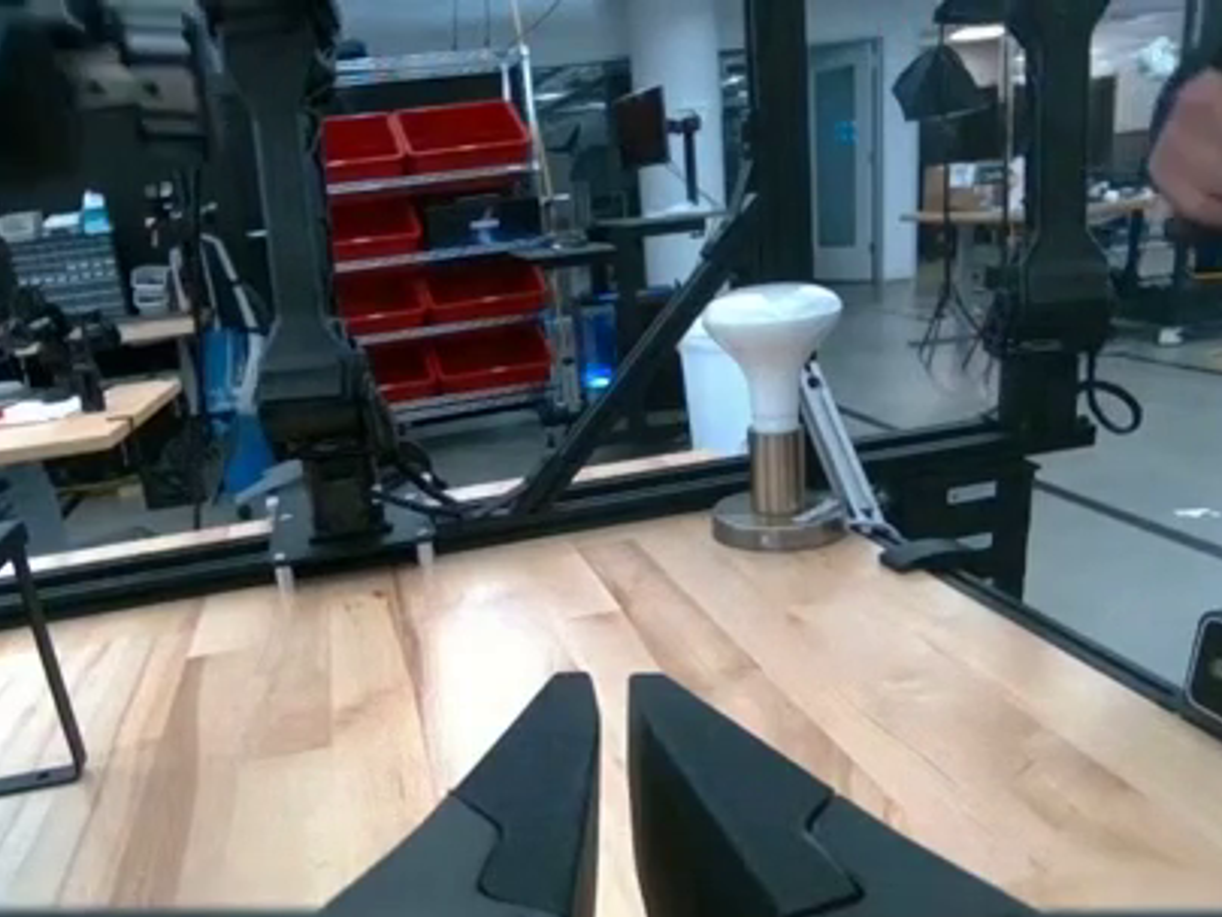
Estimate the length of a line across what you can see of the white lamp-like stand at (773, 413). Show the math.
True span ≈ 18.2 cm
Edge pixels: (772, 285), (776, 549)
Span in the image = √((776 − 772)² + (549 − 285)²) = 264 px
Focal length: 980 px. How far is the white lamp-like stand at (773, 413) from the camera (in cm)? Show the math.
Depth = focal length × true span / span in the image = 980 × 18.2 / 264 = 67.6 cm
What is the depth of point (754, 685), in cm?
51.6
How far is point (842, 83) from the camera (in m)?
4.271
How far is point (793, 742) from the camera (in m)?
0.457
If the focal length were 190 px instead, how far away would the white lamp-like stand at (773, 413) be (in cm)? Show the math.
Depth = focal length × true span / span in the image = 190 × 18.2 / 264 = 13.1 cm
